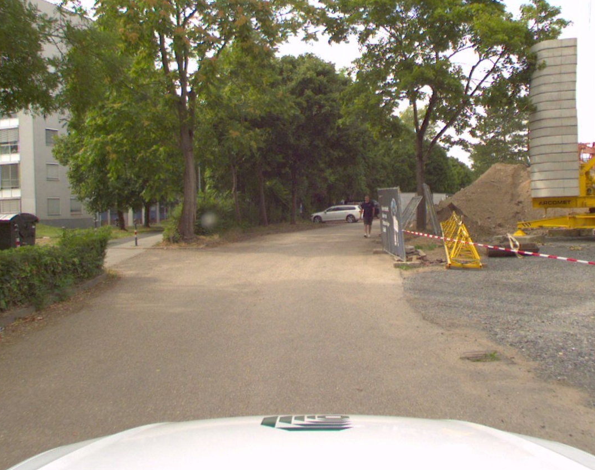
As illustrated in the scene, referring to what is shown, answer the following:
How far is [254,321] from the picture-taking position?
7358 mm

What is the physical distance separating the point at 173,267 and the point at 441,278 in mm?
6856

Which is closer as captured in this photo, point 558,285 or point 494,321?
point 494,321

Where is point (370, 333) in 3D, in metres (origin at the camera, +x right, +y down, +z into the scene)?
(0.89, 1.17, 6.63)

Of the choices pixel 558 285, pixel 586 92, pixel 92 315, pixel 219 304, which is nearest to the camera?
pixel 92 315

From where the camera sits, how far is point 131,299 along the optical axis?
9.06m

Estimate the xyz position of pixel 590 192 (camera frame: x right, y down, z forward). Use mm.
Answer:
(9651, -1397, 17684)

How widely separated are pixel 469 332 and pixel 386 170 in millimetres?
62725

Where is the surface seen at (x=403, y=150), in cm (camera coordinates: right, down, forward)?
(1359, -1070, 6854)

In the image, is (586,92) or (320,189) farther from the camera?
(320,189)

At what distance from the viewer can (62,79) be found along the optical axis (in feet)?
32.4

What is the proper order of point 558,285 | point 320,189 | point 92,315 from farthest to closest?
point 320,189, point 558,285, point 92,315

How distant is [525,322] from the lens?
7.37m

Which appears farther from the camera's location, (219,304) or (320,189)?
(320,189)

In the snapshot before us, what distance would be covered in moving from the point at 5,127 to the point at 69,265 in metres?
44.1

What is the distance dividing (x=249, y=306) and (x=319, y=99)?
23332mm

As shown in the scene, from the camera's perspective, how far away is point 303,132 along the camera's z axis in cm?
3303

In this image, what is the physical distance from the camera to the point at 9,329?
22.6 feet

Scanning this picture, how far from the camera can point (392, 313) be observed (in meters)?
7.77

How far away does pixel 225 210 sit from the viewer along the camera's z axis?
2622 cm

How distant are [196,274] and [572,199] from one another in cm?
1295

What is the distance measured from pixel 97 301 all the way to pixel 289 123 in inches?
749

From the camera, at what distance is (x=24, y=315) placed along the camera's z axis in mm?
7502
